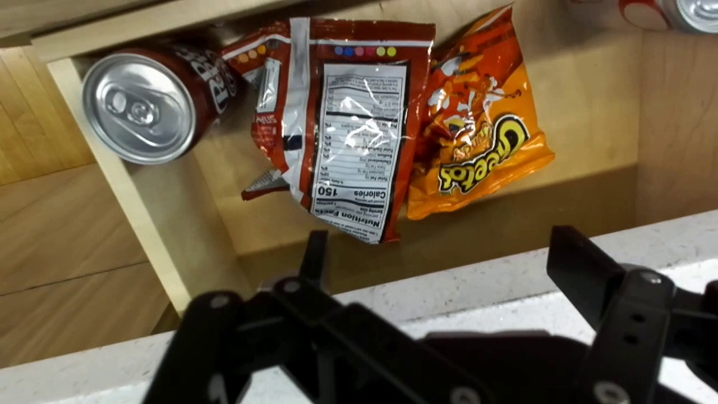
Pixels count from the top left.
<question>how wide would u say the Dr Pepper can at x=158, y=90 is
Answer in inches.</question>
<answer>2.8 inches</answer>
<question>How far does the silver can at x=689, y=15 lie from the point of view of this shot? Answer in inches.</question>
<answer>7.6 inches</answer>
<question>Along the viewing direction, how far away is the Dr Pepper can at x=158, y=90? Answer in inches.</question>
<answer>7.8 inches</answer>
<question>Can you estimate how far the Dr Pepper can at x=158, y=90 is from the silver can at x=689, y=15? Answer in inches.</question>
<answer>10.0 inches</answer>
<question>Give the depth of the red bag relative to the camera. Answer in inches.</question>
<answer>9.3 inches</answer>
